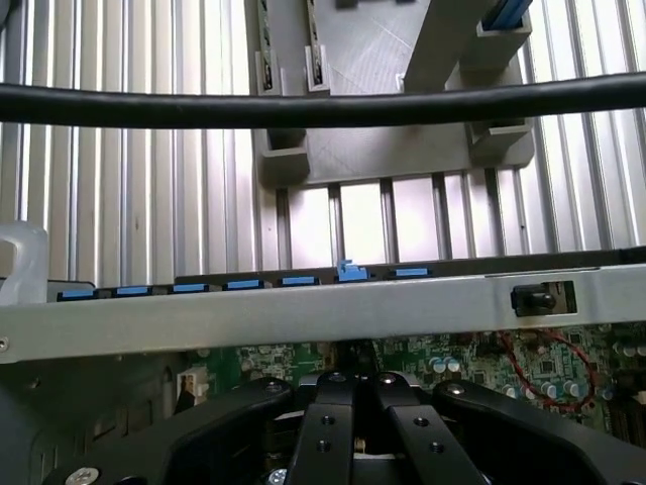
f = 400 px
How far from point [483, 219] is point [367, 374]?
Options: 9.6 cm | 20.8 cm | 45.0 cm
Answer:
20.8 cm
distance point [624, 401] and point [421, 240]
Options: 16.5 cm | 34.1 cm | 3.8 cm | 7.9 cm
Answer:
16.5 cm
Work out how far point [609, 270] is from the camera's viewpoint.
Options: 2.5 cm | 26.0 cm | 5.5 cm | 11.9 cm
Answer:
11.9 cm
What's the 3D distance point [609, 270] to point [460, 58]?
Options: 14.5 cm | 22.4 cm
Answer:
22.4 cm
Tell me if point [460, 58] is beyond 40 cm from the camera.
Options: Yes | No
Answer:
No
